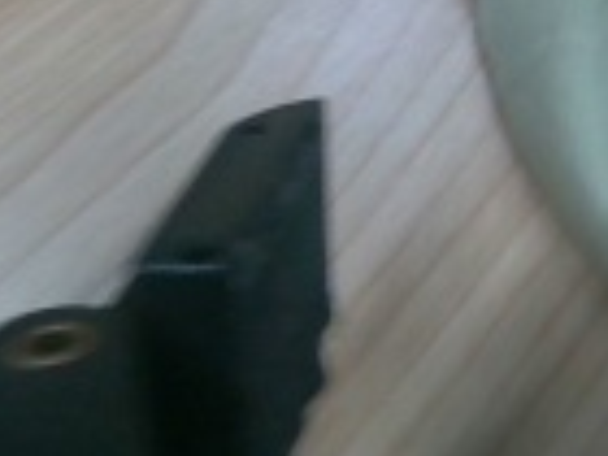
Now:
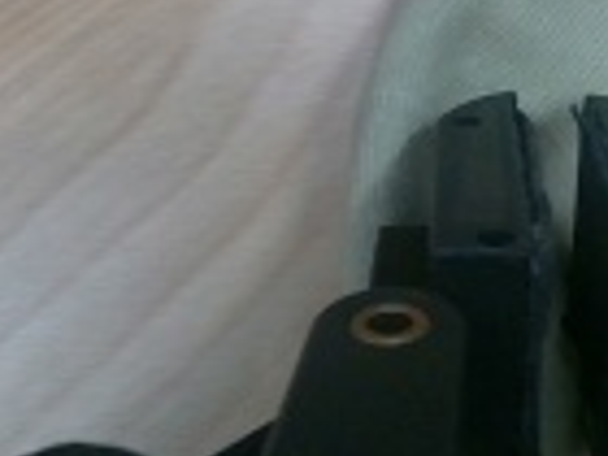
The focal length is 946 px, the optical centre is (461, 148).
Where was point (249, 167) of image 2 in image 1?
[261, 92]
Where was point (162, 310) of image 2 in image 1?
hidden
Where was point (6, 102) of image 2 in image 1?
[45, 41]
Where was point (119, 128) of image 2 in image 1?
[146, 61]
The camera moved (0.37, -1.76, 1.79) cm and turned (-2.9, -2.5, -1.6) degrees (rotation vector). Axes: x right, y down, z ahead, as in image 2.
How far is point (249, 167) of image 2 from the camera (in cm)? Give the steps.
Same point in image 1: (261, 92)
Lens distortion: small
Without the rotation = (261, 92) rotated by (2.9, 2.5, 1.6) degrees = (305, 39)
Disparity in y = 39 − 167 = -128 px
Pixels from centre = 39 − 148 = -109 px
Depth = (focal length × move down − pixels from centre × move ahead) / disparity = (946 × (-1.76) − (-109) × 1.79) / (-128) = (-1664.96 − (-195.11)) / (-128) = -1469.85 / (-128) = 11.5 cm
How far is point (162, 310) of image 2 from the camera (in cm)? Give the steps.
Same point in image 1: hidden, so can't triangulate
Depth ≈ 10.8 cm
